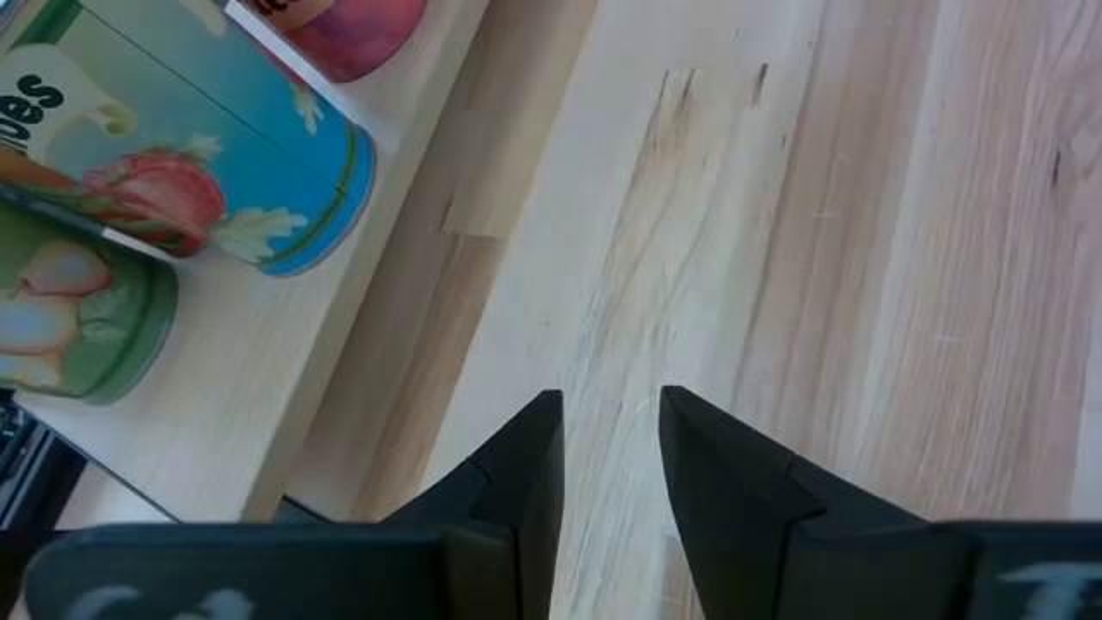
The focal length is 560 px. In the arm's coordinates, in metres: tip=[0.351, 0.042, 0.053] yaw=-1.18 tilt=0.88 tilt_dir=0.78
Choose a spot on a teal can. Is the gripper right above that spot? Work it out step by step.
Teal can: at (205, 155)
Spot straight below the gripper: (684, 467)
Offset right in the picture ≈ -0.104 m
Offset up in the picture ≈ 0.079 m
Picture right, in the arm's axes = (cos(yaw), sin(yaw)) = (cos(-1.18), sin(-1.18)) = (0.381, -0.925)
Picture up, in the arm's axes = (-sin(yaw), cos(yaw)) = (0.925, 0.381)
Move = offset right * picture right + offset up * picture up = -0.104 * (0.381, -0.925) + 0.079 * (0.925, 0.381) = (0.033, 0.126) m
New position = tip + move = (0.351, 0.042) + (0.033, 0.126) = (0.384, 0.168) m
Length of the move = sqrt(0.033^2 + 0.126^2) = 0.130 m
Lined up (within 0.02 m)? 0.130 >= 0.02, so no
